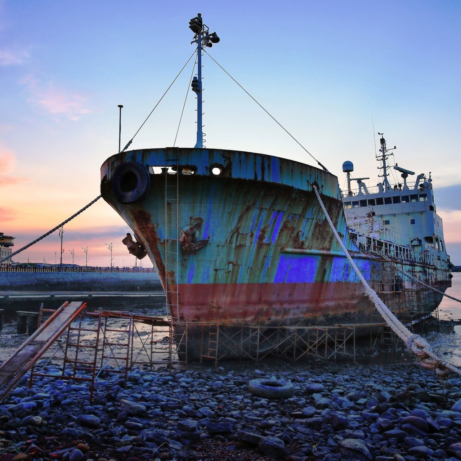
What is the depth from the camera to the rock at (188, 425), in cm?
566.0
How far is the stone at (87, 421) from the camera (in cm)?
577.3
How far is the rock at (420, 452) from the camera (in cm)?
500.0
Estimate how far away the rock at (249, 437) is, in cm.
517.2
